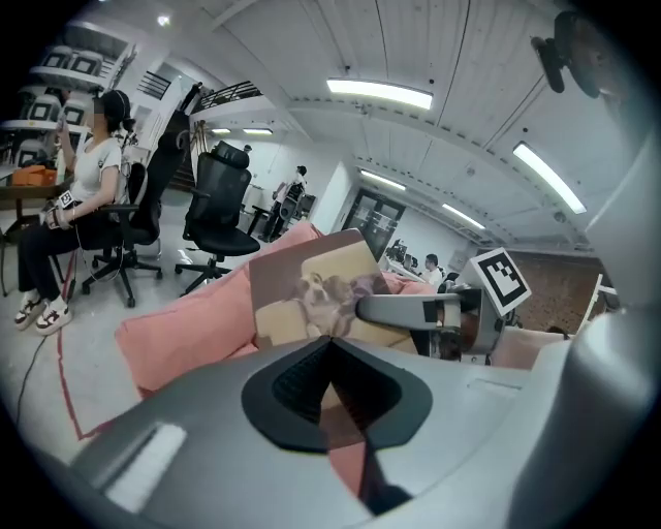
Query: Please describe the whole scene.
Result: A fisheye view looks past a gripper into a white room with strip lights on the ceiling. A gripper near the middle is by a flat panel with a picture on it, in front of something soft and pink. A person sits on the left near black office chairs, and other people are further back.
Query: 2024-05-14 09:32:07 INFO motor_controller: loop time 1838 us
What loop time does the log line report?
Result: The log line reports a loop time of 1838 us.
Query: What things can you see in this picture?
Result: I can see a gripper, a flat picture panel, pink cushioned material, a black-and-white marker, office chairs, shelves and a few people.
Query: Estimate the distance between the camera and the point at <305, 293>. I need it in centimeters. Digits only.
Result: 15.9
Query: distance from camera to pixel <244, 245> in centimeters? Digits only.
Result: 111.1
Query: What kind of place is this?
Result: An indoor workshop or office space
Query: Guess how far pixel <244, 272> is from the lens. I need it in centimeters. Digits only.
Result: 46.3
